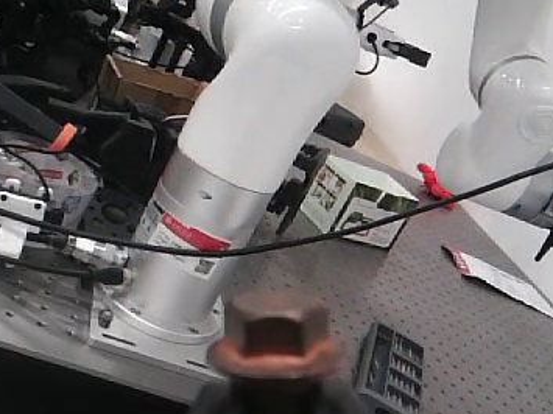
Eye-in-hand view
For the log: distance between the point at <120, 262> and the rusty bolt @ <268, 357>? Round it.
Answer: roughly 57 cm
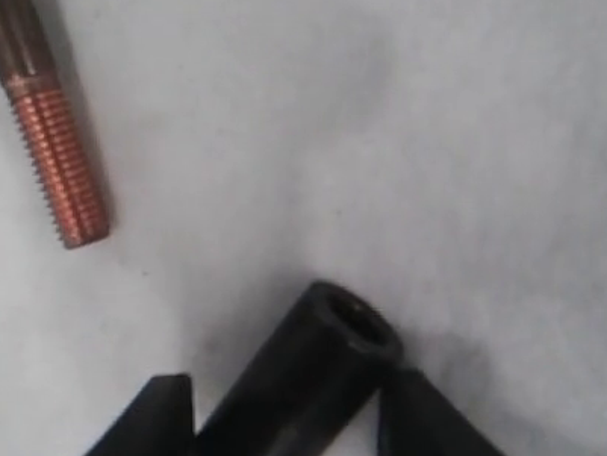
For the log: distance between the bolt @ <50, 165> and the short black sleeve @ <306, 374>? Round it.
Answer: roughly 5 cm
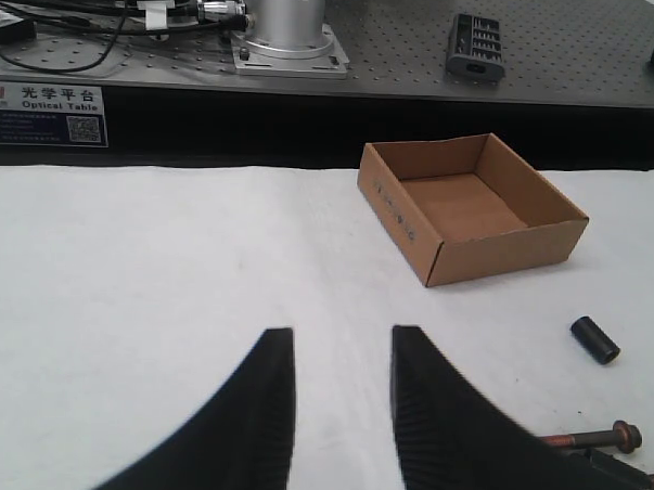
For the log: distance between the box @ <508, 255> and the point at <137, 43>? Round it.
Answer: roughly 45 cm
